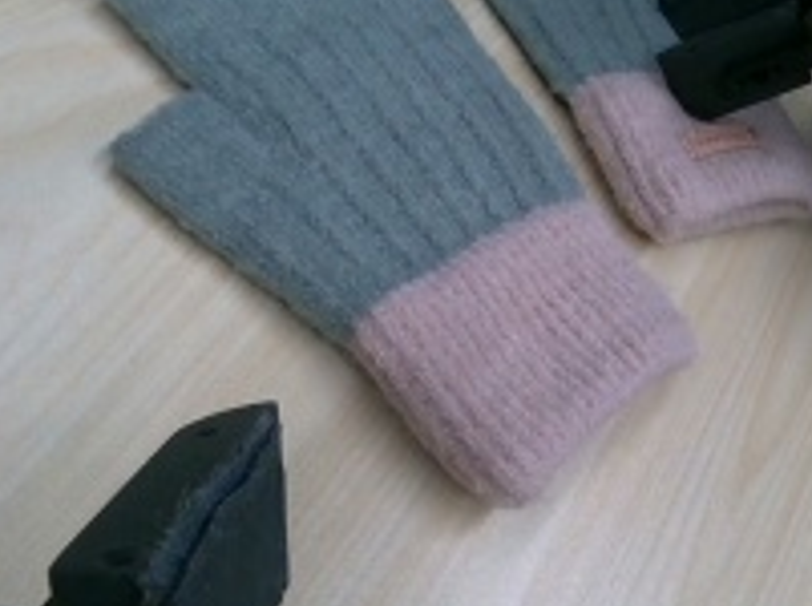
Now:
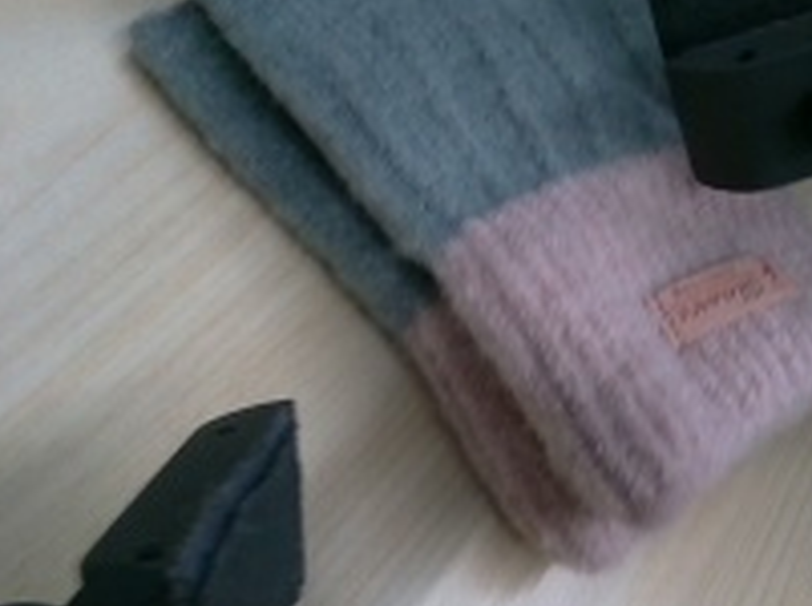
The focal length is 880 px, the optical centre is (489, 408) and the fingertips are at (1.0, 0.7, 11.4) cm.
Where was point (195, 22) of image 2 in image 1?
[160, 132]
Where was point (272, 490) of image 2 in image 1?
[252, 493]
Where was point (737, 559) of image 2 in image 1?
[658, 491]
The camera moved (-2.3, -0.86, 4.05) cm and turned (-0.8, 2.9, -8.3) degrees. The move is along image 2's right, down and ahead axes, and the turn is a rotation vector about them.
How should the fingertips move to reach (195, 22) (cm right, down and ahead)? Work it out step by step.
In image 1: (160, 132)
Lens distortion: small
Without the rotation = (160, 132) rotated by (0.8, -2.9, 8.3) degrees = (152, 64)
Disparity in x = 152 − 195 = -43 px
Pixels from centre = 152 − 489 = -337 px
Depth = (focal length × move right − pixels from centre × move ahead) / disparity = (880 × (-2.3) − (-337) × 4.05) / (-43) = (-2024 − (-1364.85)) / (-43) = -659.15 / (-43) = 15.3 cm
Right of the camera = (x − centre x) × depth / focal length = (195 − 489) × 15.3 / 880 = -5.1 cm
Down from the camera = (y − centre y) × depth / focal length = (22 − 408) × 15.3 / 880 = -6.7 cm
From the fingertips = (right, down, depth) − fingertips = (-5.1, -6.7, 15.3) − (1.0, 0.7, 11.4) = (-6.1, -7.4, 3.9) cm
Between the fingers? no
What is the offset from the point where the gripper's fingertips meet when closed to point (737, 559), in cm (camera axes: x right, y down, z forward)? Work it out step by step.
In image 1: (658, 491)
Lens distortion: small
Without the rotation = (658, 491) rotated by (0.8, -2.9, 8.3) degrees = (599, 498)
Disparity in x = 599 − 737 = -138 px
Pixels from centre = 599 − 489 = 110 px
Depth = (focal length × move right − pixels from centre × move ahead) / disparity = (880 × (-2.3) − 110 × 4.05) / (-138) = (-2024 − 445.5) / (-138) = -2469.5 / (-138) = 17.9 cm
Right of the camera = (x − centre x) × depth / focal length = (737 − 489) × 17.9 / 880 = 5.0 cm
Down from the camera = (y − centre y) × depth / focal length = (559 − 408) × 17.9 / 880 = 3.1 cm
From the fingertips = (right, down, depth) − fingertips = (5.0, 3.1, 17.9) − (1.0, 0.7, 11.4) = (4.0, 2.4, 6.5) cm
Between the fingers? no
